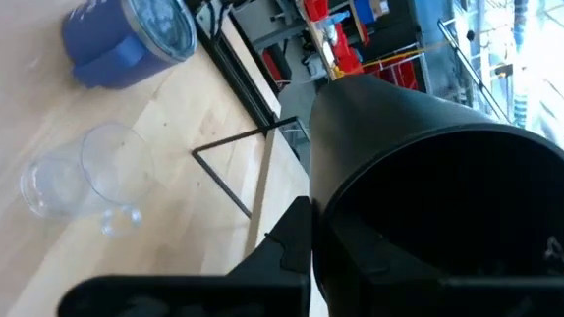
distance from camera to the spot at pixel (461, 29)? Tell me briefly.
Depth: 454.8 cm.
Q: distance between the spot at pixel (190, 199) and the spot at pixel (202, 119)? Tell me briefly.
That's roughly 14.9 cm.
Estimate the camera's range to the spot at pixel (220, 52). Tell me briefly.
61.2 cm from the camera.
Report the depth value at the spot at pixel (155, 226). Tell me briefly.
It's 38.6 cm away.
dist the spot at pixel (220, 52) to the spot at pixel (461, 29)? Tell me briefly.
Roughly 506.4 cm.
